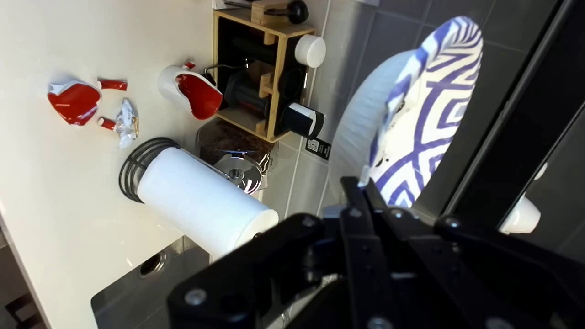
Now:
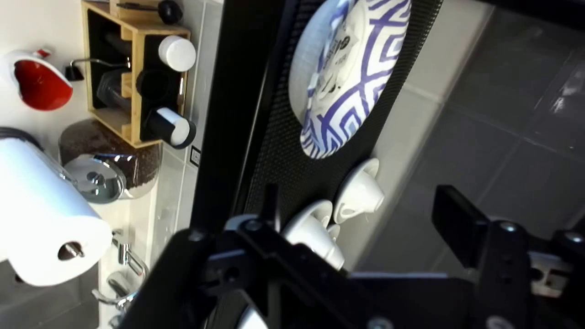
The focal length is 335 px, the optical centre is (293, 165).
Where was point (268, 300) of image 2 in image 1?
on the gripper
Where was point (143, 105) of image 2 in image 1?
[279, 103]
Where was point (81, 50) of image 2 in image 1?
[211, 57]
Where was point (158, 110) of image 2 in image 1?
[290, 106]
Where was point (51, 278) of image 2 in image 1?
hidden
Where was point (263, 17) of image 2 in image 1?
out of view
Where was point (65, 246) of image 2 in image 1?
[255, 236]
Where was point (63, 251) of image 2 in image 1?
hidden
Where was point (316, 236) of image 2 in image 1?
[533, 208]
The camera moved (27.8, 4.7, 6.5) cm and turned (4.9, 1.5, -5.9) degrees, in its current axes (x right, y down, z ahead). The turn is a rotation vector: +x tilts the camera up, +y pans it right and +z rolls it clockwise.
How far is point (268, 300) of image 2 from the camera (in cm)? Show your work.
Same point in image 1: it moves with the camera, so can't triangulate
Depth ≈ 10.2 cm
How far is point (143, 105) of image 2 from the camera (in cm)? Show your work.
Same point in image 1: (279, 103)
Lens distortion: small
With the camera's turn undone = (279, 103) rotated by (-4.9, -1.5, 5.9) degrees = (275, 131)
Disparity in x = 275 − 143 = 132 px
Pixels from centre = 275 − 293 = -18 px
Depth = (focal length × move right − pixels from centre × move ahead) ÷ disparity = (335 × 27.8 − (-18) × 6.5) ÷ 132 = (9313 − (-117)) ÷ 132 = 9430 ÷ 132 = 71.4 cm
